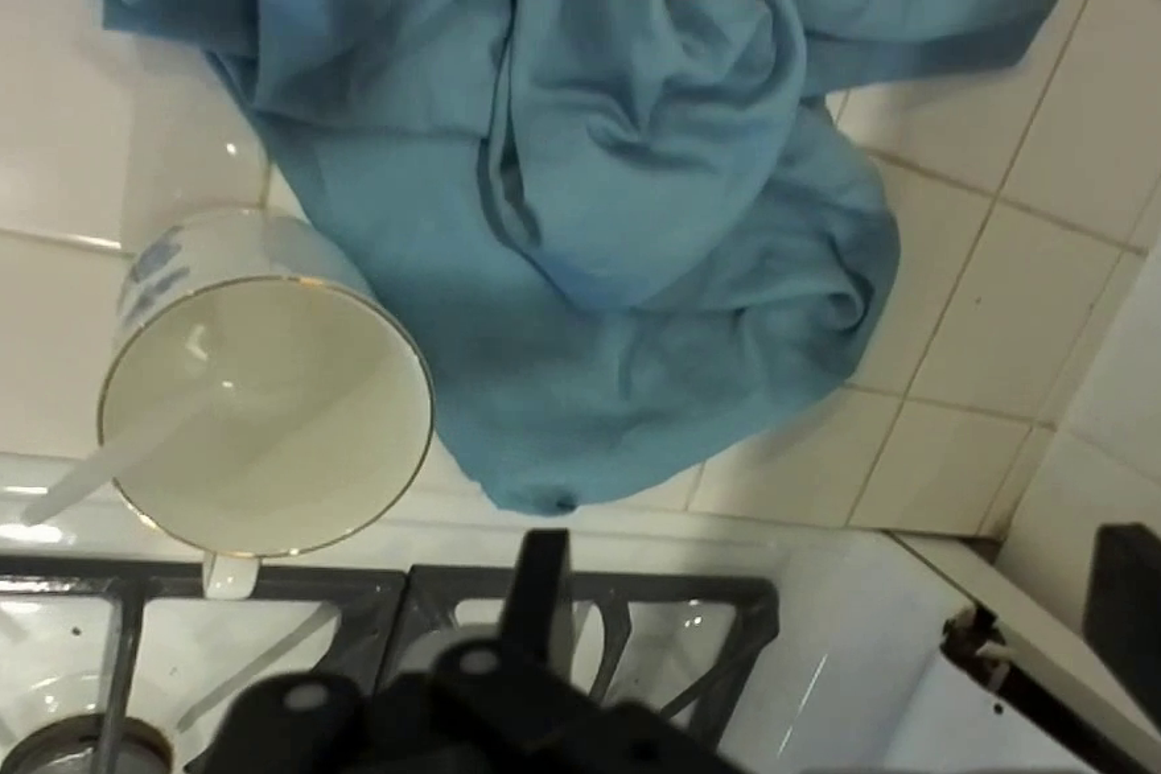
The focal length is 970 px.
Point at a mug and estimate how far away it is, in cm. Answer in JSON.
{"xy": [259, 337], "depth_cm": 28.6}
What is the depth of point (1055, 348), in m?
0.569
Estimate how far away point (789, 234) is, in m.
0.419
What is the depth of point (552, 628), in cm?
12.8
